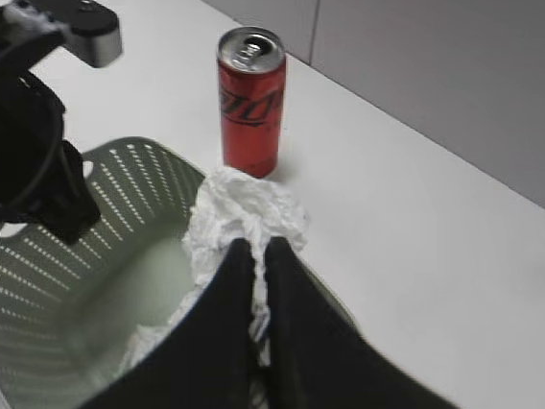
Give the pixel coordinates of the basket.
(41, 283)
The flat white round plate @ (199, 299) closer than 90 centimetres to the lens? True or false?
I can't spot any flat white round plate.
